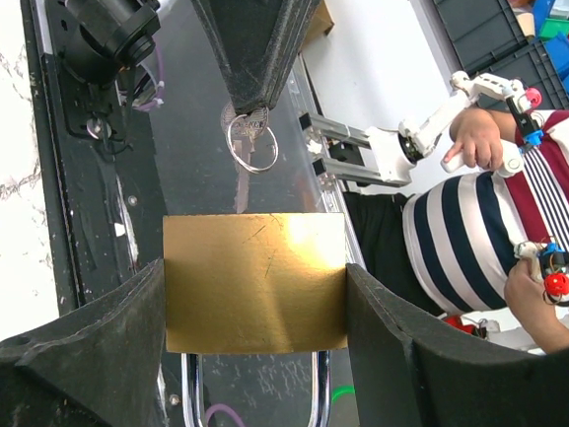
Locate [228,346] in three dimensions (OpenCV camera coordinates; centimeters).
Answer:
(-1.9, 4.6, 13.2)

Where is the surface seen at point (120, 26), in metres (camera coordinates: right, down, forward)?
(-0.170, -0.194, 0.399)

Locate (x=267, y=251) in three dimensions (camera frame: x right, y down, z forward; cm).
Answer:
(-0.6, 1.3, 13.4)

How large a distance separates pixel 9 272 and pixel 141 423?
0.332 m

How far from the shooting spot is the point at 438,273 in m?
0.934

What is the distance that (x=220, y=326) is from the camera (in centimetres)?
13.2

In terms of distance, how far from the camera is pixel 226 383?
481 mm

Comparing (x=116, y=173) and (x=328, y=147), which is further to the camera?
(x=328, y=147)

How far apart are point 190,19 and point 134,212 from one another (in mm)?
417

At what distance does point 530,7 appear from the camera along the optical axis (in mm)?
2112

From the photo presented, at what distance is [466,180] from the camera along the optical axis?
0.929 metres

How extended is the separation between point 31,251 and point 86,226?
0.210ft

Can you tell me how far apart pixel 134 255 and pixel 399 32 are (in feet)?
7.979

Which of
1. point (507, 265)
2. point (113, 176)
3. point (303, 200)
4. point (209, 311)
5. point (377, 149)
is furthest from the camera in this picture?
point (377, 149)

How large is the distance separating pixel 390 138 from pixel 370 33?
1.800 metres

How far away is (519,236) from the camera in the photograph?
0.828m

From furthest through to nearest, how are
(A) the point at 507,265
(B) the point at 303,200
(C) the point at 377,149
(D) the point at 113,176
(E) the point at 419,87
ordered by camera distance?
(E) the point at 419,87 > (C) the point at 377,149 > (A) the point at 507,265 > (B) the point at 303,200 > (D) the point at 113,176

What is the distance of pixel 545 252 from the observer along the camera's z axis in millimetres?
790

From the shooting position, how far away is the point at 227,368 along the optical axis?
19.29 inches

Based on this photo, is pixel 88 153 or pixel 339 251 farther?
pixel 88 153

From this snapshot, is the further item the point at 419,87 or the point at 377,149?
the point at 419,87

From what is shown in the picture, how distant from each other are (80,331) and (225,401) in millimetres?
445

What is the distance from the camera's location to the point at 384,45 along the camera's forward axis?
8.102 feet
